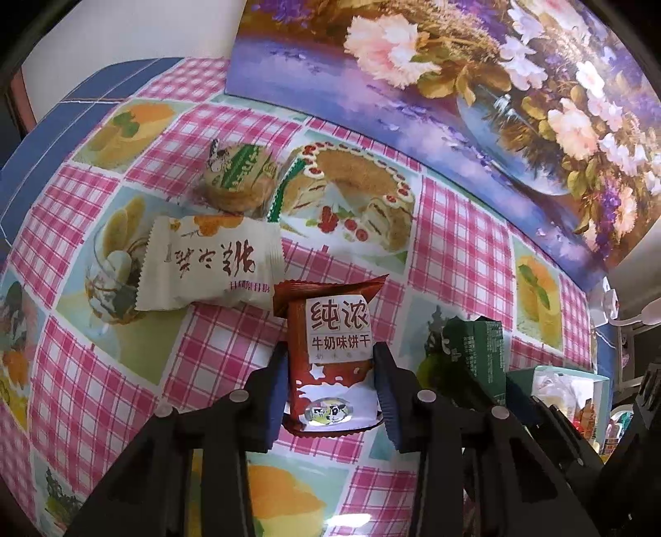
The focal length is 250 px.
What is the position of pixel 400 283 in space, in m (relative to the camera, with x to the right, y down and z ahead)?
(0.049, 0.000, 0.170)

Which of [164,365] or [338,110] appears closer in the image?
[164,365]

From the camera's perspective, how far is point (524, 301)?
20.1 centimetres

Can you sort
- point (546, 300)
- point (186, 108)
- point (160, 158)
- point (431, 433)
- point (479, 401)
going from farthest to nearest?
point (546, 300) → point (186, 108) → point (160, 158) → point (479, 401) → point (431, 433)

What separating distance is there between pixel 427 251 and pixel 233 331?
150 millimetres

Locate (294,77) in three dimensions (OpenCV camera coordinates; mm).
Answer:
(-33, -198, 182)

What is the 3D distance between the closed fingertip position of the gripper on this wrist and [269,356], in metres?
0.034

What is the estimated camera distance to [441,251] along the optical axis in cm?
19.0

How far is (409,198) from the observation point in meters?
0.201

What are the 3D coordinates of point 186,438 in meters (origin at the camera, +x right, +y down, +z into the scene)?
(-0.046, 0.050, 0.061)

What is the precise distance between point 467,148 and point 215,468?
11.15 inches

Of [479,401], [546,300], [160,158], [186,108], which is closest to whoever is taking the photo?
[479,401]

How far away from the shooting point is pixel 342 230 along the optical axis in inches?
6.82

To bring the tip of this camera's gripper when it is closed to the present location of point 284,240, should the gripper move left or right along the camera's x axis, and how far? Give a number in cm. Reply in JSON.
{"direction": "left", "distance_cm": 2.9}

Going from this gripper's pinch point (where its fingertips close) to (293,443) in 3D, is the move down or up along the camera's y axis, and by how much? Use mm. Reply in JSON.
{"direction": "down", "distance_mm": 55}

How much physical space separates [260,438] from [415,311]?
0.132m

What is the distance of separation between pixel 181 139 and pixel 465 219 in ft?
0.898

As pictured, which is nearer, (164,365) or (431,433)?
(431,433)

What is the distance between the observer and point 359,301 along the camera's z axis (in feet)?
0.390

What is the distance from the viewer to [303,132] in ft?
0.661

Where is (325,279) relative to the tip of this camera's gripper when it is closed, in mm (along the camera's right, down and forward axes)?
(-2, -38, 28)

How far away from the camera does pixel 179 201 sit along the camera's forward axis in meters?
0.152

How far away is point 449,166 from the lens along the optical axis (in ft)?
0.705

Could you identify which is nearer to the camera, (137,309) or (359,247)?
(137,309)

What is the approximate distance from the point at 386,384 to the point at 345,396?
2.3cm

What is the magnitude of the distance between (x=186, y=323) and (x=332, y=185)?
142 millimetres

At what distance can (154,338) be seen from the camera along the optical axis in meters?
0.121
